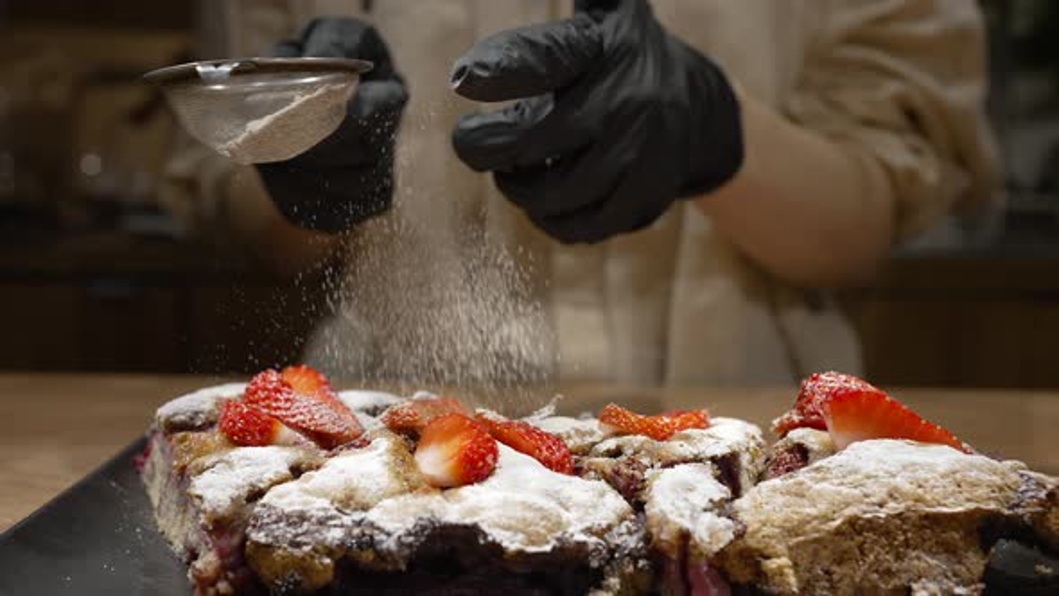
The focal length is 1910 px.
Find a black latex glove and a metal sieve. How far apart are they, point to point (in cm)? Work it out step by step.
Black latex glove: pixel (354, 144), depth ≈ 76.3 cm
Metal sieve: pixel (261, 103), depth ≈ 70.3 cm
Gap in the image plane ≈ 3.1 cm
Depth gap = 76.3 - 70.3 = 6.0 cm
Distance = √(gap in the image plane² + depth gap²) = √(3.1² + 6.0²) = 6.8 cm
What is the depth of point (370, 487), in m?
0.627
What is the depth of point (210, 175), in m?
1.000
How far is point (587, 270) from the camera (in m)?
0.946
